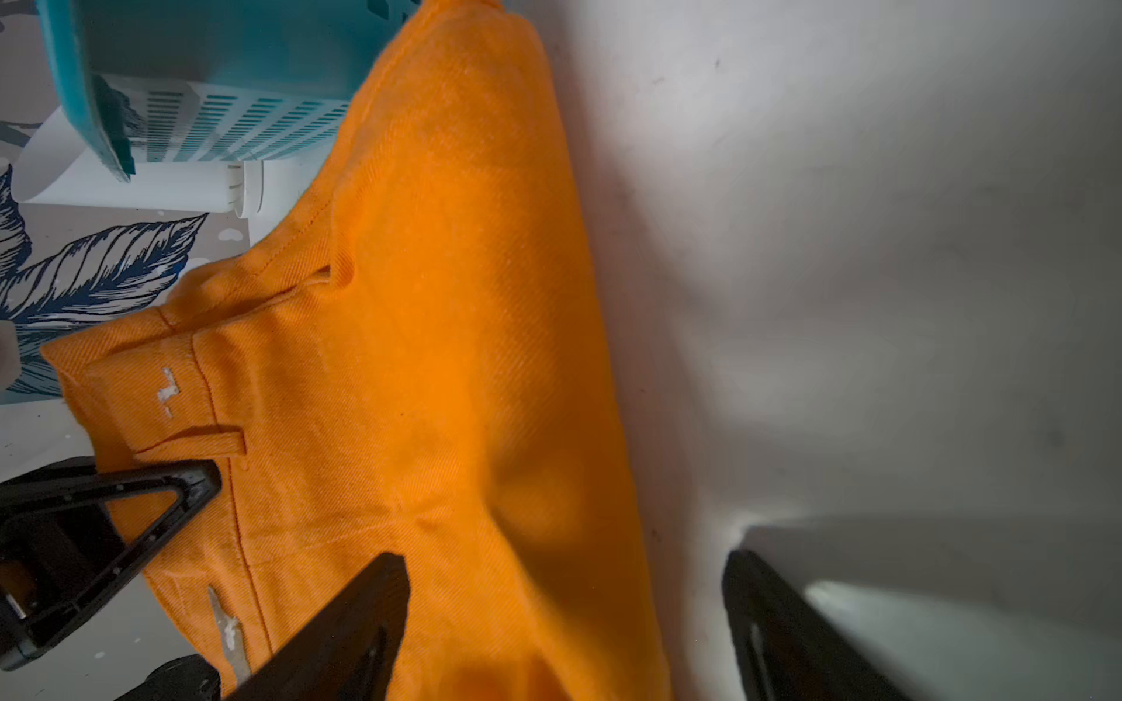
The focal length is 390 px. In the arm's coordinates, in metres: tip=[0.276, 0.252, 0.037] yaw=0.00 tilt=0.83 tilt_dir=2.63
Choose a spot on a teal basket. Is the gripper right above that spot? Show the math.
Teal basket: pixel (184, 81)
Spot straight below the gripper: (622, 531)
Offset right in the image ≈ -0.125 m
Offset up in the image ≈ 0.128 m
Image right, in the arm's axes = (cos(yaw), sin(yaw)) = (cos(0.00), sin(0.00)) = (1.000, 0.000)
Image up, in the arm's axes = (-sin(yaw), cos(yaw)) = (0.000, 1.000)
Move = offset right * image right + offset up * image up = -0.125 * (1.000, 0.000) + 0.128 * (0.000, 1.000) = (-0.125, 0.128) m
Goal = tip + move = (0.276, 0.252) + (-0.125, 0.128) = (0.151, 0.380) m
Distance to move = sqrt((-0.125)^2 + 0.128^2) = 0.179 m
Lined up (within 0.02 m)? 0.179 >= 0.02, so no
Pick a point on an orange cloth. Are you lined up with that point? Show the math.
Orange cloth: pixel (383, 361)
Spot straight below the gripper: (622, 531)
Offset right in the image ≈ -0.091 m
Offset up in the image ≈ 0.040 m
Image right, in the arm's axes = (cos(yaw), sin(yaw)) = (cos(0.00), sin(0.00)) = (1.000, 0.000)
Image up, in the arm's axes = (-sin(yaw), cos(yaw)) = (0.000, 1.000)
Move = offset right * image right + offset up * image up = -0.091 * (1.000, 0.000) + 0.040 * (0.000, 1.000) = (-0.091, 0.040) m
Goal = tip + move = (0.276, 0.252) + (-0.091, 0.040) = (0.185, 0.292) m
Distance to move = sqrt((-0.091)^2 + 0.040^2) = 0.099 m
Lined up (within 0.02 m)? 0.099 >= 0.02, so no
